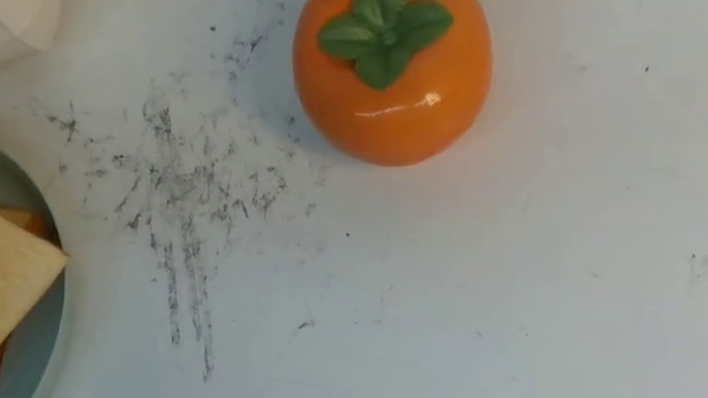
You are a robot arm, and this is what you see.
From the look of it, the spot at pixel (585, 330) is 0.36 meters from the camera.
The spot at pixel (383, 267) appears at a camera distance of 0.39 meters.
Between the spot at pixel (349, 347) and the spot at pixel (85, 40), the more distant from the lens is the spot at pixel (85, 40).
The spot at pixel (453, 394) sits 0.36 meters from the camera.
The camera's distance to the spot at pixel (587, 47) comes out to 0.41 meters.
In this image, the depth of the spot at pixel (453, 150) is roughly 0.41 meters.
